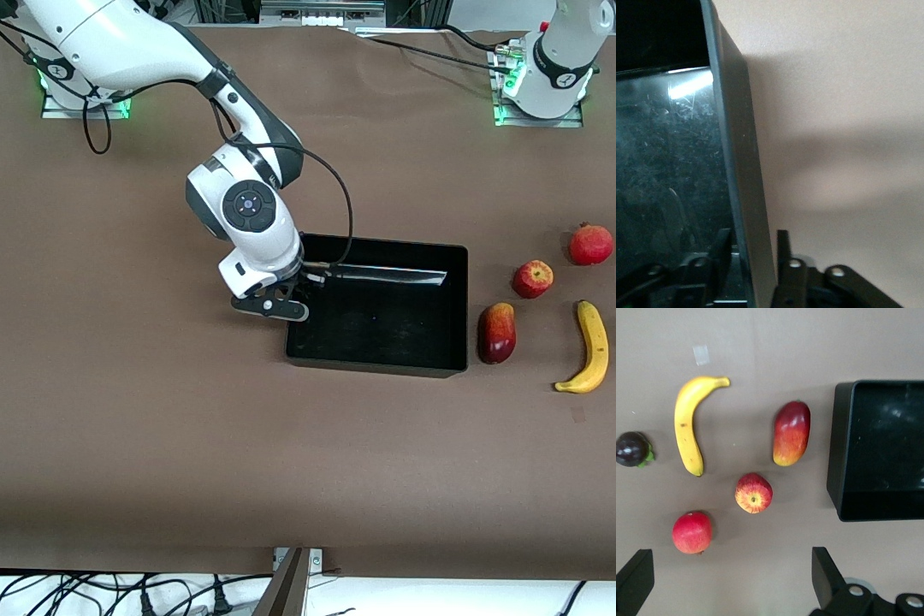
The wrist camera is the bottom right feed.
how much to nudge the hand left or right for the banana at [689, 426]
Laterally, the banana at [689, 426] lies away from the gripper tips by 9.8 cm left.

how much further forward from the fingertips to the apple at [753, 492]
For the fingertips to be even with the apple at [753, 492], the arm must advance 31.6 cm.

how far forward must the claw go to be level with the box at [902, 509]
Projected onto the approach axis, the distance from the fingertips to the box at [902, 509] comes to 32.5 cm.

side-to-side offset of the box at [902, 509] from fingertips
Taken left-right from the claw, the box at [902, 509] is located 28.8 cm right.

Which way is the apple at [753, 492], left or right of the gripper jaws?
To bring the tool in line with the apple at [753, 492], nudge it right.

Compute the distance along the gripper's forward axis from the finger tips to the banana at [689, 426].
Along the gripper's pointing direction, the banana at [689, 426] lies ahead of the fingertips by 31.1 cm.

